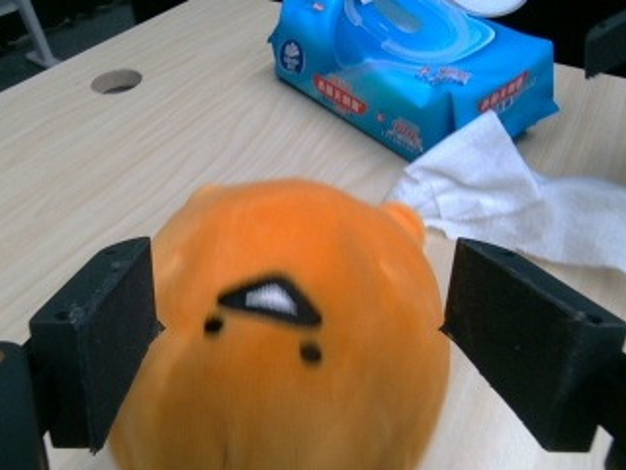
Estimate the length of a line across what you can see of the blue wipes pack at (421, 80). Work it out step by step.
True span ≈ 20.6 cm
Endpoints: (282, 80), (552, 80)
Span in pixels = 552 - 282 = 270 px
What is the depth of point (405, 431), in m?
0.116
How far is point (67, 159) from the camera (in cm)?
33.2
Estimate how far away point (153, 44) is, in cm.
46.4
